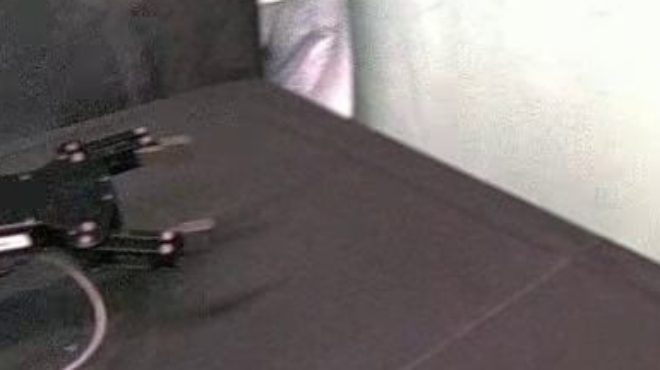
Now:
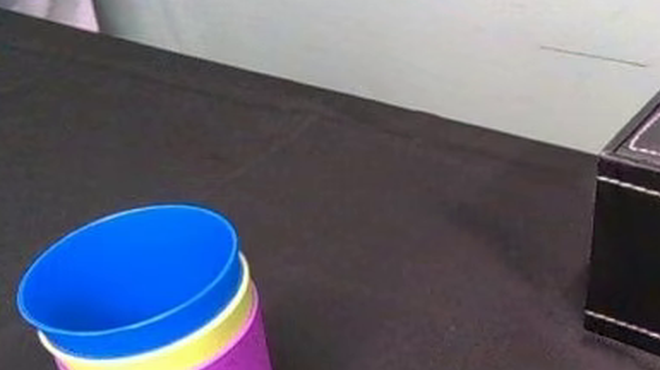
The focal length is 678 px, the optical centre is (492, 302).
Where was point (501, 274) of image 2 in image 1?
out of view
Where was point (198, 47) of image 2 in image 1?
[434, 123]
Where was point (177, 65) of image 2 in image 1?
[440, 176]
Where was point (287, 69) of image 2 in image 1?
[514, 158]
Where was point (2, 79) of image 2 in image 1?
[293, 170]
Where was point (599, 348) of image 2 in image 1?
out of view
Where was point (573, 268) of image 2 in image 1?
out of view
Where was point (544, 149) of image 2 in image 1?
out of view
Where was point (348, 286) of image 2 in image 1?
out of view
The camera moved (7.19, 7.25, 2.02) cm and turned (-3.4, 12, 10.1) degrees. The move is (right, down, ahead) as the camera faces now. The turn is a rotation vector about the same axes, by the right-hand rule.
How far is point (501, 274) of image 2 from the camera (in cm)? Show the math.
Match in image 1: out of view, so can't triangulate
Estimated depth ≈ 35.8 cm
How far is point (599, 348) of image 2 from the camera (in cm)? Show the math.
Match in image 1: out of view, so can't triangulate
Estimated depth ≈ 31.6 cm
